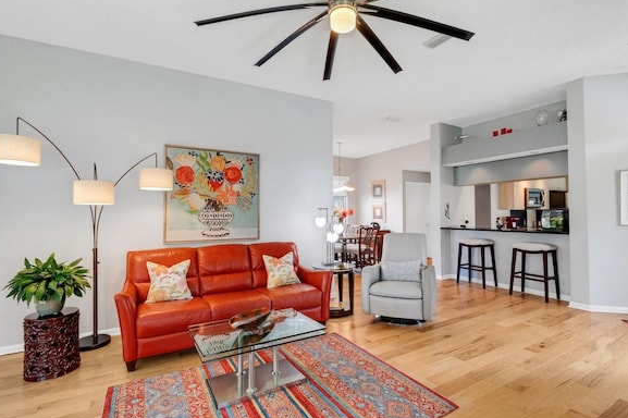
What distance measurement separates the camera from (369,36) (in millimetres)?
2193

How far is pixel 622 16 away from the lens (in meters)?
2.70

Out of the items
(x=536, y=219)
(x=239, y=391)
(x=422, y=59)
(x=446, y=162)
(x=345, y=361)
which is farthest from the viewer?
(x=446, y=162)

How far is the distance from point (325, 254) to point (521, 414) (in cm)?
296

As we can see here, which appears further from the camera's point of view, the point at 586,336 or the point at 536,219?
the point at 536,219

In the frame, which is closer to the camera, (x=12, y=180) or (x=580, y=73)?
(x=12, y=180)

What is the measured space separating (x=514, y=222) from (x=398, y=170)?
316 cm

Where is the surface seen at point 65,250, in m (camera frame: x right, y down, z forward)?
(-2.44, 0.41, 3.19)

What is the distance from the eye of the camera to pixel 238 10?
2.65 m

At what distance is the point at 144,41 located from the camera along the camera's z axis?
3118 millimetres

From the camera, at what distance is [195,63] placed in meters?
3.54

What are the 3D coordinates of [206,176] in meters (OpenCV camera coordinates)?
(-1.27, -0.38, 3.79)

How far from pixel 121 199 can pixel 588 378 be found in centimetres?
445

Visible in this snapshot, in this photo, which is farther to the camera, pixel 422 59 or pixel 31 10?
pixel 422 59

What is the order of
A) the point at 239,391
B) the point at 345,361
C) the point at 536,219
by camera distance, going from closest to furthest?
1. the point at 239,391
2. the point at 345,361
3. the point at 536,219

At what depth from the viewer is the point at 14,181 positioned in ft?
9.89

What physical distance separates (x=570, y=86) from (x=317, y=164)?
3.47m

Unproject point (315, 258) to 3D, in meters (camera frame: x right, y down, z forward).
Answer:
(0.02, 0.70, 4.52)

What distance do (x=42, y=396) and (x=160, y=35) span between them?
3.04 metres

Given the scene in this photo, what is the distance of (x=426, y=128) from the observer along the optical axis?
621cm

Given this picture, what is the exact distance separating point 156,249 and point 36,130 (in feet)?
5.13

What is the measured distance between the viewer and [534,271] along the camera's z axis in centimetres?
479

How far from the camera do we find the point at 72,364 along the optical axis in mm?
2599
